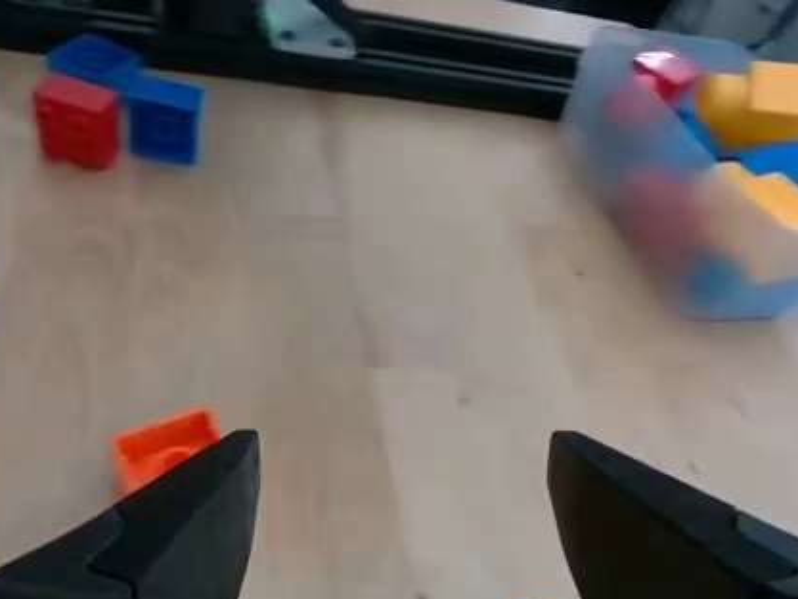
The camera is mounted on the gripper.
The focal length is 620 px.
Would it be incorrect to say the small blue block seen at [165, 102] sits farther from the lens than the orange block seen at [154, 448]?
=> no
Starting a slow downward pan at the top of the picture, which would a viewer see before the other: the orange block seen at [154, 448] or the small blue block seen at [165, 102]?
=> the small blue block
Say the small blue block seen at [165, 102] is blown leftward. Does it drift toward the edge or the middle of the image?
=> the edge
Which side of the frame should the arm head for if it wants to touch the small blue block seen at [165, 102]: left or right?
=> left
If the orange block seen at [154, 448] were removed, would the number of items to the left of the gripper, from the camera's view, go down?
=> yes
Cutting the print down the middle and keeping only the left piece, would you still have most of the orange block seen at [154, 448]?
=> yes
